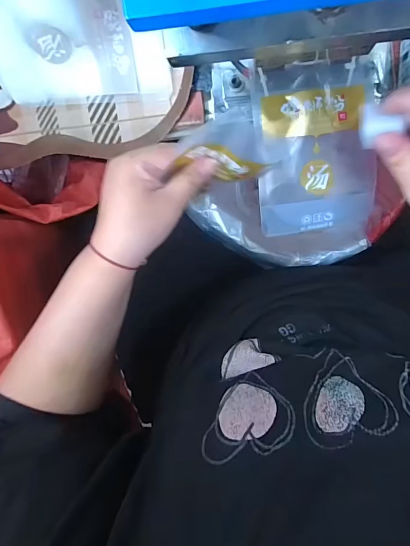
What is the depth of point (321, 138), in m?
0.343
